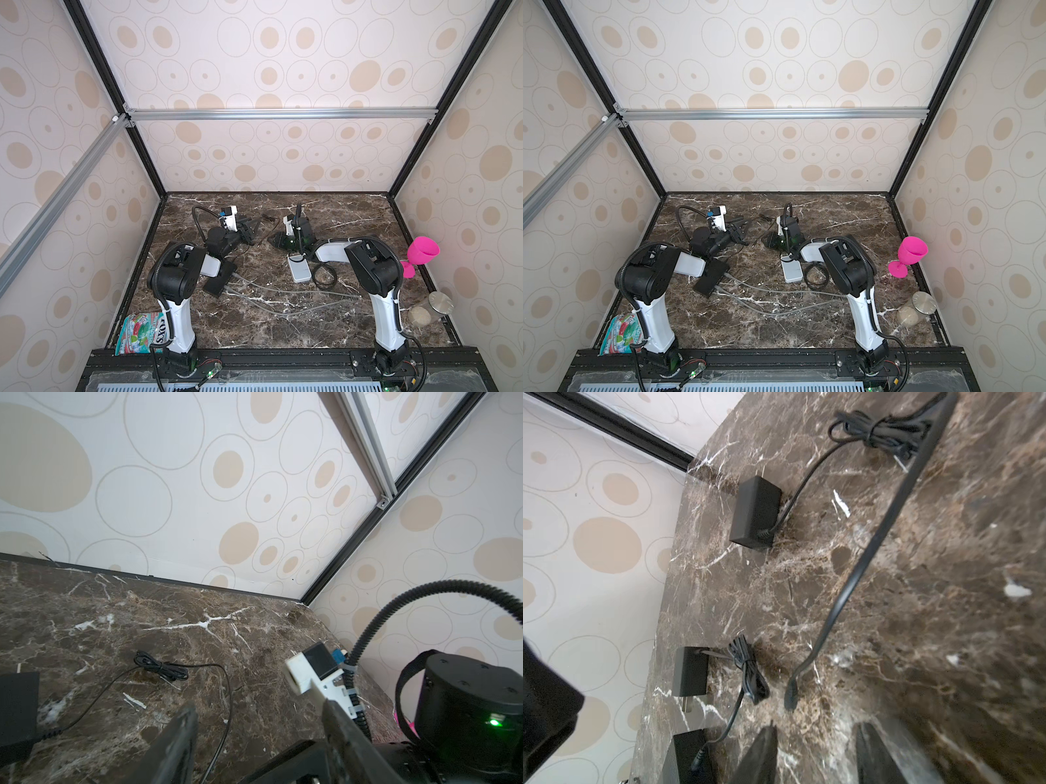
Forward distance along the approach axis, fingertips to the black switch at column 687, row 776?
Roughly 6.1 cm
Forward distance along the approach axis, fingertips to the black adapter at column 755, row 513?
Roughly 13.8 cm
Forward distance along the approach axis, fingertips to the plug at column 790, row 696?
Roughly 5.0 cm
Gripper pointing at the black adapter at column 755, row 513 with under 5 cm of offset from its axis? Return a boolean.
False
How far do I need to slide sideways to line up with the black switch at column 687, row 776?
11.2 cm to the left
